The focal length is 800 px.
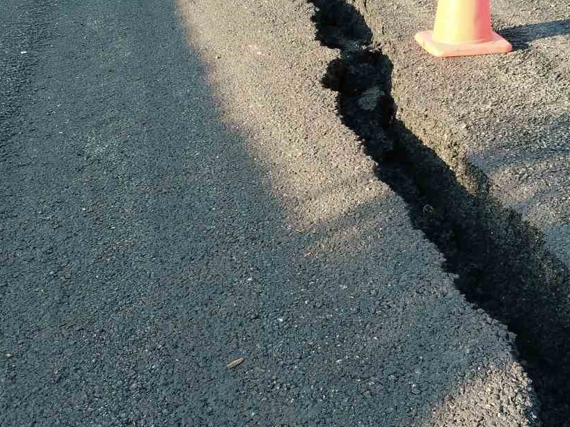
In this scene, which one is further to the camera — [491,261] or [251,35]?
[251,35]

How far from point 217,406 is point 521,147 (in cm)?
183

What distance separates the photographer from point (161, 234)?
112 inches

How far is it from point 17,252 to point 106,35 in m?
2.61

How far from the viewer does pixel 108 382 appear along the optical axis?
2171 millimetres

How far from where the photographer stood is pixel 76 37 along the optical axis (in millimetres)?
5131

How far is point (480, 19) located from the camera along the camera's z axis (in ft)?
14.2

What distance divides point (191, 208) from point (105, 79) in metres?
1.65

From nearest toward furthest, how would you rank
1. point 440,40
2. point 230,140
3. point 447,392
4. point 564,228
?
point 447,392
point 564,228
point 230,140
point 440,40

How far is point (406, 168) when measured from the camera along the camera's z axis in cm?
352

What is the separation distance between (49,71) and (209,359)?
2.86 m

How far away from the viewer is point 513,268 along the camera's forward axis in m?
2.70

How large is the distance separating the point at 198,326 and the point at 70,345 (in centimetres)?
36

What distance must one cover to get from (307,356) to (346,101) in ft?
7.16

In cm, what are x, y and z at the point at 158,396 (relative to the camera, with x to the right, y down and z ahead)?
(-32, 47, 211)

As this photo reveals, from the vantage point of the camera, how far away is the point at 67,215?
9.94ft

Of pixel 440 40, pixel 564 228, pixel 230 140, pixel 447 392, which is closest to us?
pixel 447 392

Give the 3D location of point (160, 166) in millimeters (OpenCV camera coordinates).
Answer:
(-517, -198, 3349)

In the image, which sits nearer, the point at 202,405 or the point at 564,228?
the point at 202,405

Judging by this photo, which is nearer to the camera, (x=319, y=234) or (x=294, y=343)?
(x=294, y=343)

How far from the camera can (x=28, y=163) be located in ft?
11.4

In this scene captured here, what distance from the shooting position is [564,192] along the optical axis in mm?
2891

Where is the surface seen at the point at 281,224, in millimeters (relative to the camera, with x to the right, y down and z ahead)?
(-11, 36, 2852)
